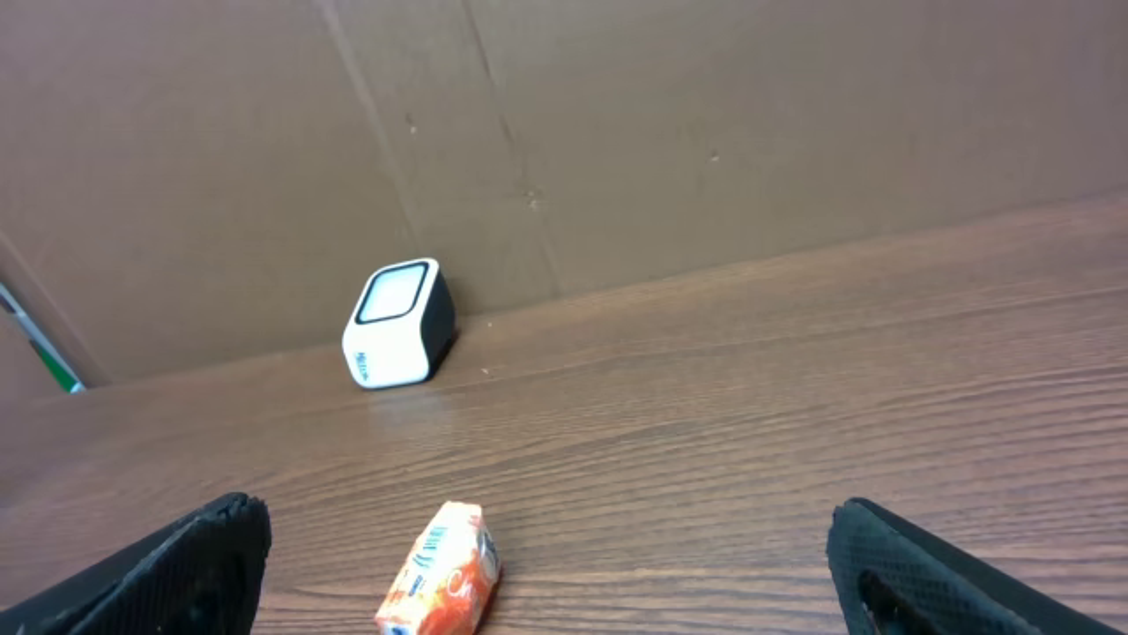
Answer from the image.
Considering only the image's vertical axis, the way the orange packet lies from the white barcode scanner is down.
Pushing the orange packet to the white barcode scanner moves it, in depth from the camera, farther
